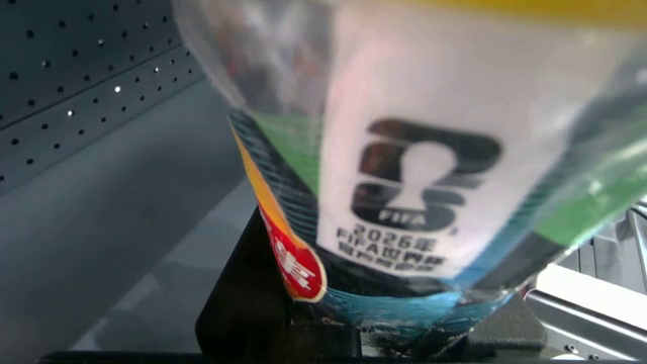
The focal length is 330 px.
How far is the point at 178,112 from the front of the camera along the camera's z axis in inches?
15.87

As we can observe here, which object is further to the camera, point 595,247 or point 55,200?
point 595,247

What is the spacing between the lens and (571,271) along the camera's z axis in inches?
16.88

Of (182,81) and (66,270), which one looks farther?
(182,81)

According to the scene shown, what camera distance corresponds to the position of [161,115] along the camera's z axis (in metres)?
0.39

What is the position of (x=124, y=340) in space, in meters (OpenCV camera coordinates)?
(-0.141, 0.111, 0.234)

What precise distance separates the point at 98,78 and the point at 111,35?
0.135 feet

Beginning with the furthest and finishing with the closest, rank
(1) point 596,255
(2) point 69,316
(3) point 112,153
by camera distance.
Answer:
(1) point 596,255
(3) point 112,153
(2) point 69,316

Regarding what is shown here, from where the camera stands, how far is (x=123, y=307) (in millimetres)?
248

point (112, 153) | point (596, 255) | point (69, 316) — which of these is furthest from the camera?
point (596, 255)

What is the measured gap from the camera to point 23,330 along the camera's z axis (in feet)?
0.74

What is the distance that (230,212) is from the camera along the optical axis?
12.81 inches

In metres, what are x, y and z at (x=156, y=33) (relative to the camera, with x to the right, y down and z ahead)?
(-0.180, -0.157, 0.357)

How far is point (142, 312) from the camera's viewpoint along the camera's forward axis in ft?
0.81

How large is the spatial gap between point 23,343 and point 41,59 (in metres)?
0.21

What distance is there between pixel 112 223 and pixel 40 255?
52mm

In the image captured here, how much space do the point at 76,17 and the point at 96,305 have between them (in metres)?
0.23

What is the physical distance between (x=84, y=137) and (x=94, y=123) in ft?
0.05

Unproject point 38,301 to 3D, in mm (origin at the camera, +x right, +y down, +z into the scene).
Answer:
(-205, 86, 239)

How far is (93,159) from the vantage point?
33.0cm

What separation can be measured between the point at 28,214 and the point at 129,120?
135 millimetres

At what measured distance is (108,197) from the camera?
12.05 inches

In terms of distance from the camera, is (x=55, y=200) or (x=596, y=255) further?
(x=596, y=255)
